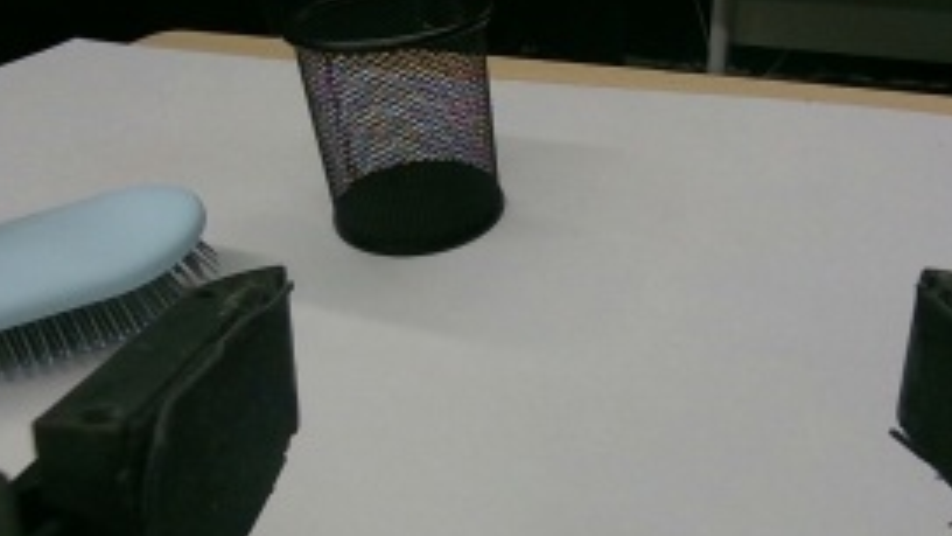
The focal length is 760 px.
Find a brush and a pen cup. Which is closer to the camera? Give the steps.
Brush: pixel (43, 285), depth ≈ 27.6 cm
Pen cup: pixel (421, 145), depth ≈ 31.6 cm
Comparison: 27.6 < 31.6
Answer: brush
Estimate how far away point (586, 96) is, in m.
0.486
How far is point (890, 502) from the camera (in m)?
0.223
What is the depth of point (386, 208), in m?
0.332
